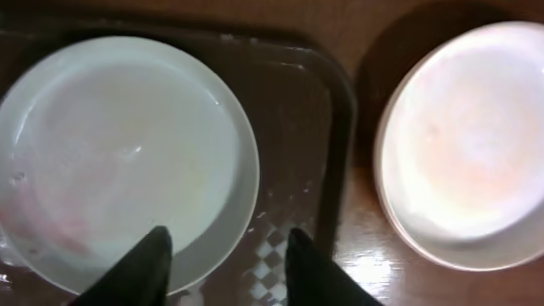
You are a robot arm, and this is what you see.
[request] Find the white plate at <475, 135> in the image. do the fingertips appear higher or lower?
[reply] lower
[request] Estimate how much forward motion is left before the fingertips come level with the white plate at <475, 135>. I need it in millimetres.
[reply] 168 millimetres
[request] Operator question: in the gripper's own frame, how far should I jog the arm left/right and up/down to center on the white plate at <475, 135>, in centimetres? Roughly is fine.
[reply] 20 centimetres right and 5 centimetres down
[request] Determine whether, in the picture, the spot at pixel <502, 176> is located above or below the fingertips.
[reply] above
